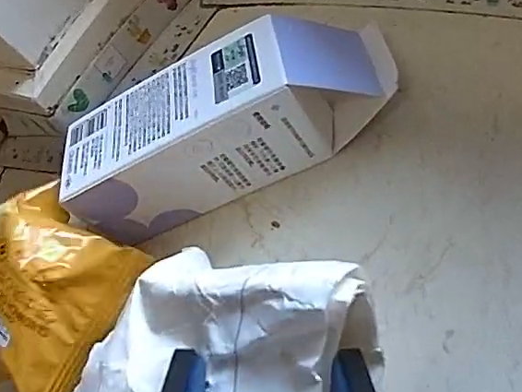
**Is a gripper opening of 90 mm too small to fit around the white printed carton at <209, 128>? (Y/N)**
N.

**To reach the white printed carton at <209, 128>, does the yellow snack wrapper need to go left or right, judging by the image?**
Right.

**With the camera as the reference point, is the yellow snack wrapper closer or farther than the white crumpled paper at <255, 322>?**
Farther.

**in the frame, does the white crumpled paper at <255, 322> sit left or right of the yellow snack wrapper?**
Right.

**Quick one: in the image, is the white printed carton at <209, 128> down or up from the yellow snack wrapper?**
Up.

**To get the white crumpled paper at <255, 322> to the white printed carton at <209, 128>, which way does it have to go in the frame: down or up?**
Up.

